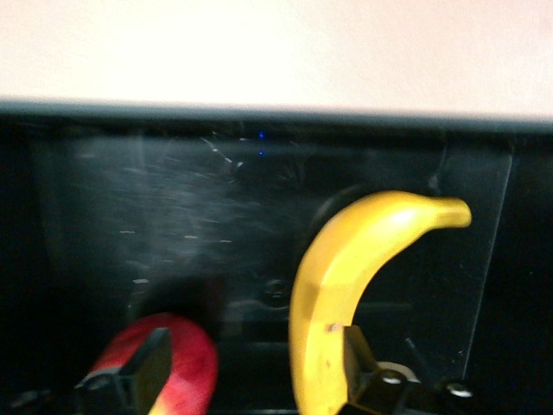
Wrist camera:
Distance of the point at (514, 342) from the lens (inches)? Answer: 8.5
Depth to the point at (528, 259), please. Measure in inches. Answer: 8.2
Depth estimate for the point at (83, 116), please. Measure in inches. Answer: 7.7
Guess how far the point at (117, 212) is from the lens. Measure in inches. Answer: 8.4
what depth is the point at (384, 190) at
Measure in inches. Answer: 8.5
From the camera's point of view, is the point at (322, 255) more than 4 inches away? (Y/N) Answer: Y.
What is the depth value of the point at (372, 208) (inches)? Answer: 7.8
